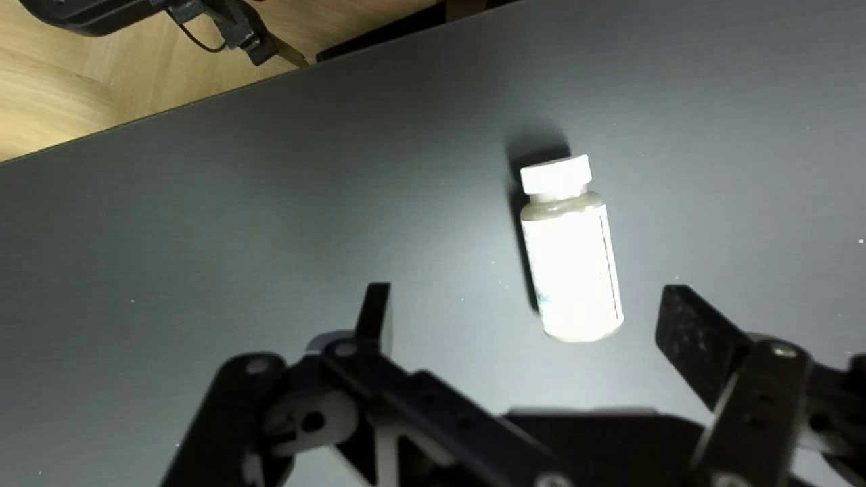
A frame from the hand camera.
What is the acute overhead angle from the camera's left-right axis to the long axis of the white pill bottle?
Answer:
76°
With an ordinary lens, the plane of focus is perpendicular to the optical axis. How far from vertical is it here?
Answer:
80°
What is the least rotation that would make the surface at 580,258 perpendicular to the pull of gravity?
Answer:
1°
